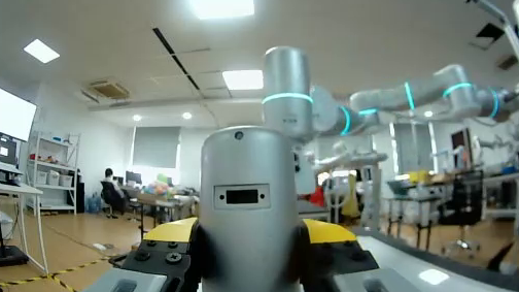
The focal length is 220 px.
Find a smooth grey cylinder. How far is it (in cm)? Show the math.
Pixel: (286, 80)
Edges: (265, 93), (309, 93)
Apparent span = 309 - 265 = 44 px
Real span ~ 8.2 cm
Distance from the camera = focal length * real span / apparent span = 220 * 8.2 / 44 = 41.0 cm
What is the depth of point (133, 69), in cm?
303.2
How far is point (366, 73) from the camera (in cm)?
322.3
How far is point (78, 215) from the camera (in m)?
3.114
